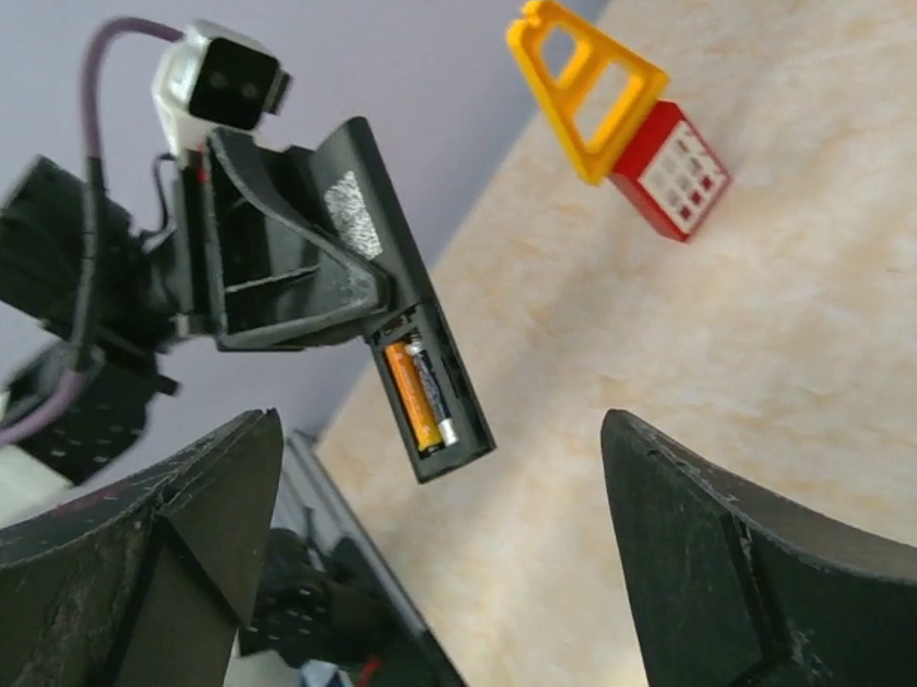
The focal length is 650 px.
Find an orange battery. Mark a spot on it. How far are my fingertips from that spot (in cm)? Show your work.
Where the fingertips would meet: at (436, 422), depth ≈ 14.9 cm
Orange battery: at (415, 404), depth ≈ 24.4 cm
Forward = object depth − fingertip depth = 24.4 − 14.9 = 9.5 cm
Right of the fingertips ≈ -1.1 cm
Down from the fingertips ≈ 0.6 cm
Total distance = √(forward² + right² + down²) = √(9.5² + (-1.1)² + 0.6²) = 9.6 cm
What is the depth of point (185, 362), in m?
0.73
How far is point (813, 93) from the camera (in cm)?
50.0
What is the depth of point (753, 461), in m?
0.41
